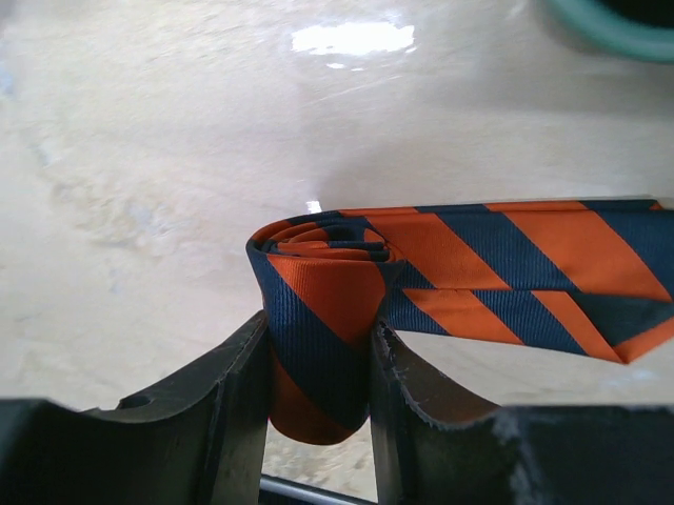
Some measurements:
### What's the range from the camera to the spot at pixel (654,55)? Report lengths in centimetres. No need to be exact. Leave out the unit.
13

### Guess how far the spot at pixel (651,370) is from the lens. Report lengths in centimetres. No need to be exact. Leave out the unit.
18

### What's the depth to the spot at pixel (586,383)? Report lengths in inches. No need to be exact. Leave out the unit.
7

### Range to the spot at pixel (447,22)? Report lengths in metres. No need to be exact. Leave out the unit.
0.15

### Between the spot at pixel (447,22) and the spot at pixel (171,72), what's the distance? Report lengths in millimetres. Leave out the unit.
128

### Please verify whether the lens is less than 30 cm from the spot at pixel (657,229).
yes

